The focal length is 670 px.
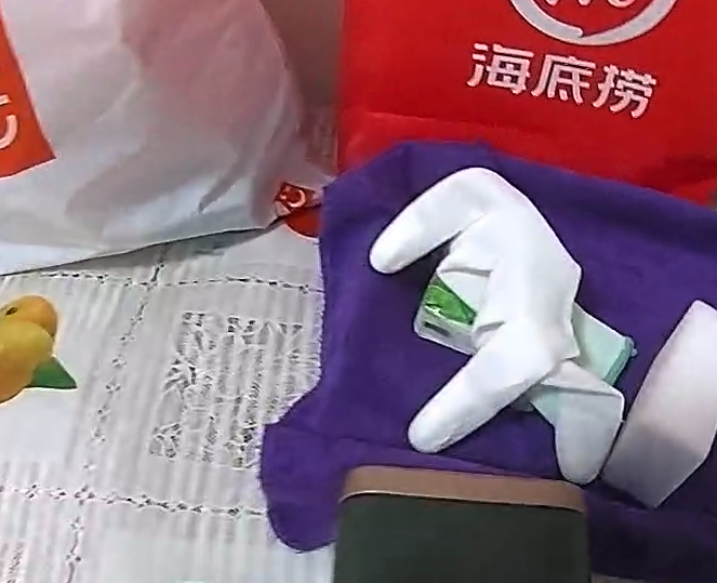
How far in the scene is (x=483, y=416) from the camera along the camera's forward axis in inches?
9.58

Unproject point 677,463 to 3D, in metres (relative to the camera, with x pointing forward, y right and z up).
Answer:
(0.225, 0.120, -0.063)

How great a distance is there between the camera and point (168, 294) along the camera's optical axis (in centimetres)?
32.8

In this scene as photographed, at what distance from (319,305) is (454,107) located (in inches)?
5.02

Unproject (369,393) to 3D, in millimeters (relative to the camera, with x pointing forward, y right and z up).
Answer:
(253, 4, -39)

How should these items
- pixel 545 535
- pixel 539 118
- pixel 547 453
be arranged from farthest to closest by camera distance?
pixel 539 118 → pixel 547 453 → pixel 545 535

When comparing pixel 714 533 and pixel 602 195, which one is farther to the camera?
pixel 602 195

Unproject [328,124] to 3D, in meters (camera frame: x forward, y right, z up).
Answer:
(0.411, -0.022, 0.105)

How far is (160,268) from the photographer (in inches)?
13.42

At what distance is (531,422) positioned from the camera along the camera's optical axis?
0.270 metres

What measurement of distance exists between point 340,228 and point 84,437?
149mm

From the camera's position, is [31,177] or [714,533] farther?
[31,177]

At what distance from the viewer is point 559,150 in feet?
1.162

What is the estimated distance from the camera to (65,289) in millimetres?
328

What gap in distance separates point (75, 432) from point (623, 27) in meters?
0.316

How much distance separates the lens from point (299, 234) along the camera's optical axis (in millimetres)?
360

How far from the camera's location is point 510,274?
0.861ft

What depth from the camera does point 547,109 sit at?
1.108 feet

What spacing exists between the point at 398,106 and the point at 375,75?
0.076 ft

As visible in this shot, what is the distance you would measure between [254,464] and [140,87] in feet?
0.526

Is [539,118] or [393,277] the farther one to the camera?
[539,118]

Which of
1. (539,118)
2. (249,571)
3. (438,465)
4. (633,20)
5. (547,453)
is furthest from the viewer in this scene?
(539,118)

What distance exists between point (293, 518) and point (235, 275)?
0.145 meters
